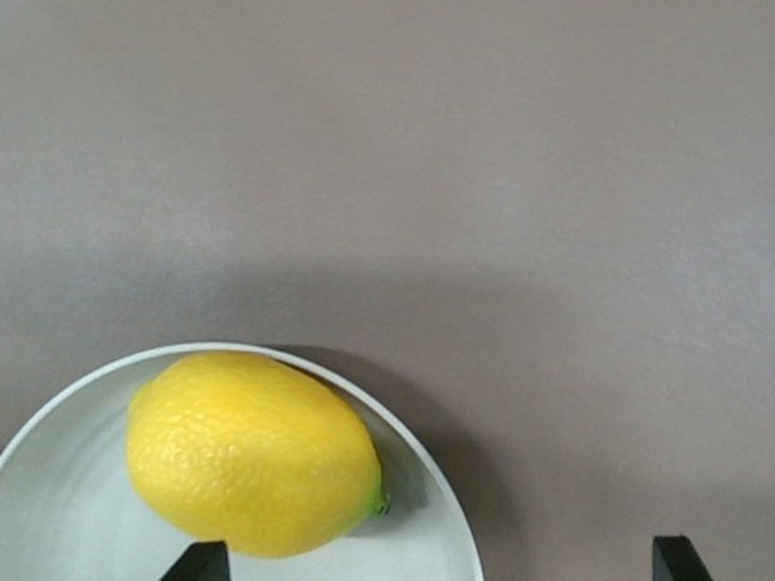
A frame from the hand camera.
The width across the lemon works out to 8 cm.
